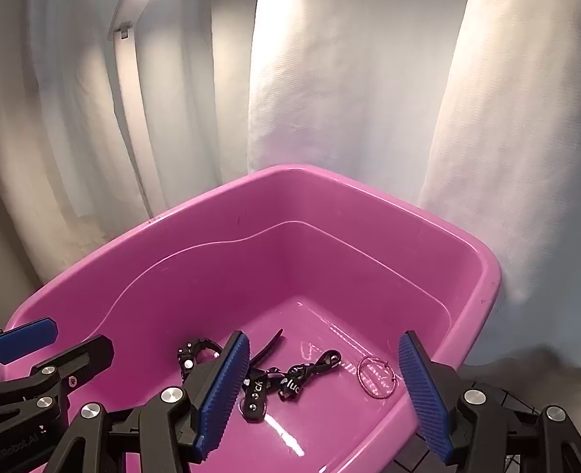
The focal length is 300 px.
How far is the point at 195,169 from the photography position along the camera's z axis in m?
0.47

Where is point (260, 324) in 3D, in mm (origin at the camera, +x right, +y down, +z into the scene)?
(-40, 112, 365)

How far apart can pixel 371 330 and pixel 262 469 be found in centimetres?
19.4

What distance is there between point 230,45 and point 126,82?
0.14 metres

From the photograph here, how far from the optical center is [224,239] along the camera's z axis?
298mm

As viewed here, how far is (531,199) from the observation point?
0.439 feet

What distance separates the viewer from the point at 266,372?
0.29 m

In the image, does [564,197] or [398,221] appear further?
[398,221]

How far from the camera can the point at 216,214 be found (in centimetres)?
28.1

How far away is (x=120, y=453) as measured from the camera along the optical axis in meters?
0.06

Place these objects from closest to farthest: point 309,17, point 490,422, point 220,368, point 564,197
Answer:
point 490,422, point 220,368, point 564,197, point 309,17

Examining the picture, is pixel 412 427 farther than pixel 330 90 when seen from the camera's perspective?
No

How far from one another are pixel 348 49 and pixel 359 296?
253 millimetres

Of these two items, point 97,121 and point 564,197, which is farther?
point 97,121

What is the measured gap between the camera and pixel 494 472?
3.6 cm

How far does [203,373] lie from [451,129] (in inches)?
8.11

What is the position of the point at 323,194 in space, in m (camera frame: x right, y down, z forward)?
(0.033, -0.042, 0.295)

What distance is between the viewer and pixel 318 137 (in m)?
0.29

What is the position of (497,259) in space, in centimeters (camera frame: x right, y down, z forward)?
(15.0, 1.3, 17.6)

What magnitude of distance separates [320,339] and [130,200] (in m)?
0.35

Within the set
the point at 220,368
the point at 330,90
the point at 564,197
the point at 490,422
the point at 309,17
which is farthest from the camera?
the point at 330,90

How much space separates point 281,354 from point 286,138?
9.50 inches

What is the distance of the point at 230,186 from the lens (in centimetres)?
28.6
